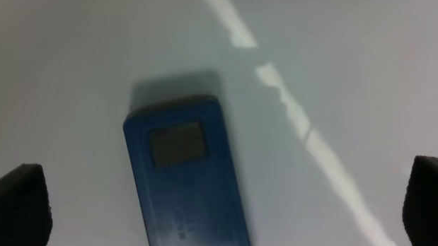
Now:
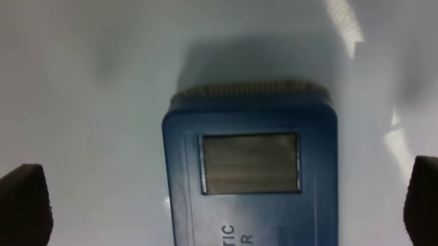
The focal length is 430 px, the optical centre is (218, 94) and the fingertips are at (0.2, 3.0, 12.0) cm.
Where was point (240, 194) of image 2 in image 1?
[175, 164]
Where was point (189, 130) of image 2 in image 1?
[140, 127]
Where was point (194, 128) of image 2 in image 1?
[143, 126]
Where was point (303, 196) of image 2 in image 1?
[209, 155]
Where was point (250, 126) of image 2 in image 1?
[174, 120]
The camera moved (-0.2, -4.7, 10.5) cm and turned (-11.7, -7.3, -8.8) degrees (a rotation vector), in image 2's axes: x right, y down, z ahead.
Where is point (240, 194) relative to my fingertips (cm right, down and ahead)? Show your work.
In image 1: (175, 164)
Lens distortion: small
Without the rotation = (175, 164) rotated by (11.7, 7.3, 8.8) degrees = (227, 73)
Shift in y = 73 − 194 = -121 px
Pixels from centre = 73 − 94 = -21 px
Depth = (focal length × move down − pixels from centre × move ahead) / shift = (430 × (-4.7) − (-21) × 10.5) / (-121) = (-2021 − (-220.5)) / (-121) = -1800.5 / (-121) = 14.9 cm
Right of the camera = (x − centre x) × depth / focal length = (240 − 218) × 14.9 / 430 = 0.8 cm
Down from the camera = (y − centre y) × depth / focal length = (194 − 94) × 14.9 / 430 = 3.5 cm
Offset = (right, down, depth) − fingertips = (0.8, 3.5, 14.9) − (0.2, 3.0, 12.0) = (0.6, 0.5, 2.9) cm
Would the fingertips close on that exact spot? no
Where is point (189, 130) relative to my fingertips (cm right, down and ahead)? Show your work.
In image 1: (140, 127)
Lens distortion: small
Without the rotation = (140, 127) rotated by (11.7, 7.3, 8.8) degrees = (198, 31)
Shift in y = 31 − 130 = -99 px
Pixels from centre = 31 − 94 = -63 px
Depth = (focal length × move down − pixels from centre × move ahead) / shift = (430 × (-4.7) − (-63) × 10.5) / (-99) = (-2021 − (-661.5)) / (-99) = -1359.5 / (-99) = 13.7 cm
Right of the camera = (x − centre x) × depth / focal length = (189 − 218) × 13.7 / 430 = -0.9 cm
Down from the camera = (y − centre y) × depth / focal length = (130 − 94) × 13.7 / 430 = 1.1 cm
Offset = (right, down, depth) − fingertips = (-0.9, 1.1, 13.7) − (0.2, 3.0, 12.0) = (-1.1, -1.9, 1.7) cm
Would the fingertips close on that exact spot? no
